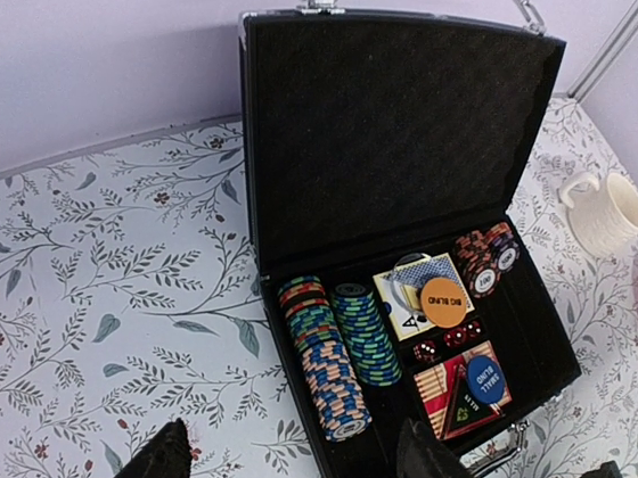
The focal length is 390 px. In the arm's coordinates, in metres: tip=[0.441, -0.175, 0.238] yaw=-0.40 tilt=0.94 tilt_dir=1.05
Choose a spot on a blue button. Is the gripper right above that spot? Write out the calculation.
Blue button: at (485, 379)
Where the gripper would land: (252, 435)
Error right in the image ~ 0.203 m
Error up in the image ~ 0.037 m
Image right, in the arm's axes = (cos(yaw), sin(yaw)) = (cos(-0.40), sin(-0.40)) = (0.921, -0.389)
Image up, in the arm's axes = (-sin(yaw), cos(yaw)) = (0.389, 0.921)
Move = error right * image right + error up * image up = 0.203 * (0.921, -0.389) + 0.037 * (0.389, 0.921) = (0.201, -0.045) m
Target = tip + move = (0.441, -0.175) + (0.201, -0.045) = (0.642, -0.220) m
Length of the move = sqrt(0.201**2 + (-0.045)**2) = 0.206 m
Lined up (within 0.02 m)? 0.206 >= 0.02, so no
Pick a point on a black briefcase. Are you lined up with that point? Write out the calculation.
Black briefcase: at (392, 123)
Where the gripper would land: (252, 435)
Error right in the image ~ 0.088 m
Error up in the image ~ 0.212 m
Image right, in the arm's axes = (cos(yaw), sin(yaw)) = (cos(-0.40), sin(-0.40)) = (0.921, -0.389)
Image up, in the arm's axes = (-sin(yaw), cos(yaw)) = (0.389, 0.921)
Move = error right * image right + error up * image up = 0.088 * (0.921, -0.389) + 0.212 * (0.389, 0.921) = (0.164, 0.161) m
Target = tip + move = (0.441, -0.175) + (0.164, 0.161) = (0.605, -0.014) m
Length of the move = sqrt(0.164**2 + 0.161**2) = 0.230 m
Lined up (within 0.02 m)? 0.230 >= 0.02, so no
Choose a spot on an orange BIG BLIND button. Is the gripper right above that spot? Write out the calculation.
Orange BIG BLIND button: at (442, 297)
Where the gripper would land: (252, 435)
Error right in the image ~ 0.165 m
Error up in the image ~ 0.115 m
Image right, in the arm's axes = (cos(yaw), sin(yaw)) = (cos(-0.40), sin(-0.40)) = (0.921, -0.389)
Image up, in the arm's axes = (-sin(yaw), cos(yaw)) = (0.389, 0.921)
Move = error right * image right + error up * image up = 0.165 * (0.921, -0.389) + 0.115 * (0.389, 0.921) = (0.197, 0.042) m
Target = tip + move = (0.441, -0.175) + (0.197, 0.042) = (0.638, -0.133) m
Length of the move = sqrt(0.197**2 + 0.042**2) = 0.201 m
Lined up (within 0.02 m)? 0.201 >= 0.02, so no
